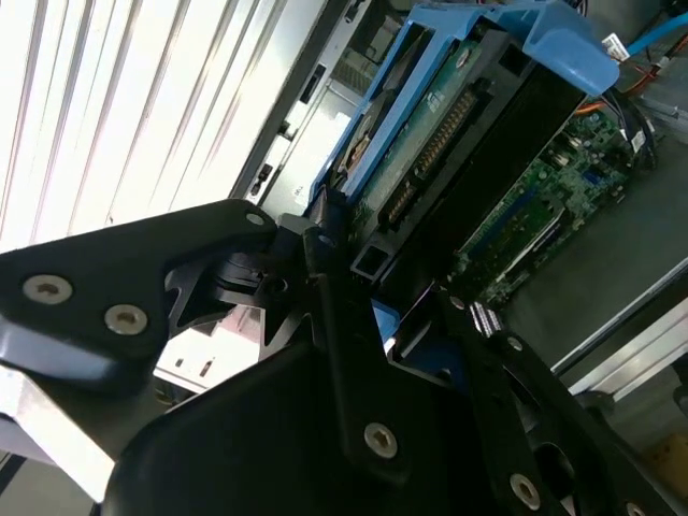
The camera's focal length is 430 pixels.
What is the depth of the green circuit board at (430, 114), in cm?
12.7
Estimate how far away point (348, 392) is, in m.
0.072
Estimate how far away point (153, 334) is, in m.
0.071
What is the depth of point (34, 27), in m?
0.419
